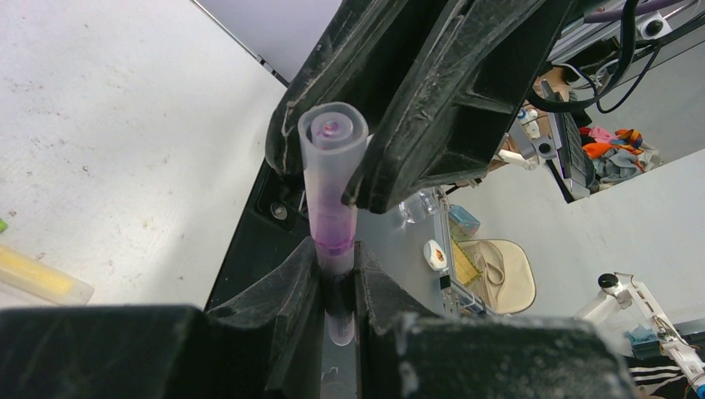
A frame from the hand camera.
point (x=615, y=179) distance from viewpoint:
2383 millimeters
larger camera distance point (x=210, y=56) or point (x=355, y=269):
point (x=210, y=56)
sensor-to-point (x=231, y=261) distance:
455 millimeters
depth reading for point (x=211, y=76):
582 millimeters
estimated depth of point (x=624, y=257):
2124 millimeters
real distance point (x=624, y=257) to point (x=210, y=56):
2479 millimeters
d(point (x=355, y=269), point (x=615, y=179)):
2891 millimeters
